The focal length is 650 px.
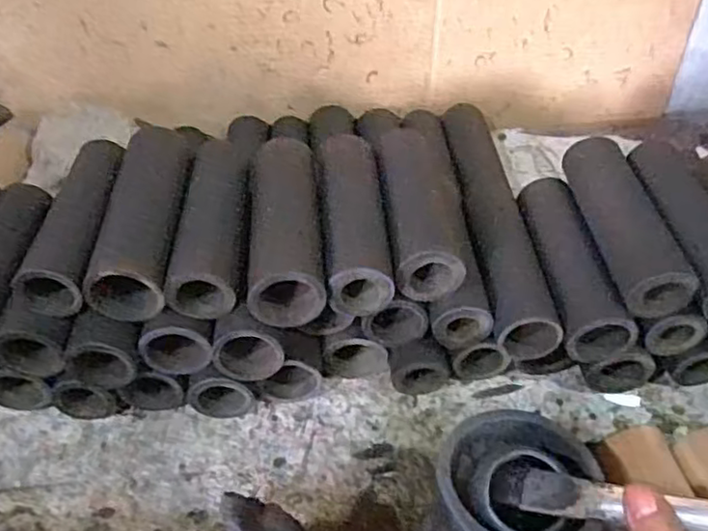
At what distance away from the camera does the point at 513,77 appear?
81.3 cm

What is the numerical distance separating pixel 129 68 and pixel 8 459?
46.0 cm

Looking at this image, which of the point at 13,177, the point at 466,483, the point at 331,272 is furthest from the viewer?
the point at 13,177

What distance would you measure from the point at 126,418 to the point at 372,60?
1.599ft

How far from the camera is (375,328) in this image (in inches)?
22.56

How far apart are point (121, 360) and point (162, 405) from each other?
55 millimetres

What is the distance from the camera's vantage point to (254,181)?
56.5cm

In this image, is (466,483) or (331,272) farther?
(331,272)

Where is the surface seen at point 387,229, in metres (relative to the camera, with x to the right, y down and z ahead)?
(0.027, -0.030, 0.534)

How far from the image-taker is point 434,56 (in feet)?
2.583

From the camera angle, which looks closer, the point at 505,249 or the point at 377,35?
the point at 505,249

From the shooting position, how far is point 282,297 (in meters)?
0.505

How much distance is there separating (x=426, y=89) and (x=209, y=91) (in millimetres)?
269

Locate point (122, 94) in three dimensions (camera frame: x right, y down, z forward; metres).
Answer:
(-0.283, -0.209, 0.797)

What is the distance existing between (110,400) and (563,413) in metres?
0.382

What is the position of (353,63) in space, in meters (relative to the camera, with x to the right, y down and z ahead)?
(-0.001, -0.241, 0.780)

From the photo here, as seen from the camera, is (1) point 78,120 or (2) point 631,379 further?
(1) point 78,120

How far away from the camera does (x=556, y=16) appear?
0.763 meters

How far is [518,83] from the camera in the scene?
2.690 feet

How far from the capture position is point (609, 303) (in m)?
0.516

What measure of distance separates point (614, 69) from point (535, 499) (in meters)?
0.621

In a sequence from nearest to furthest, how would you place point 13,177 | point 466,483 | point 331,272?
point 466,483
point 331,272
point 13,177

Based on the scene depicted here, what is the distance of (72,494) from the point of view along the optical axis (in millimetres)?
500
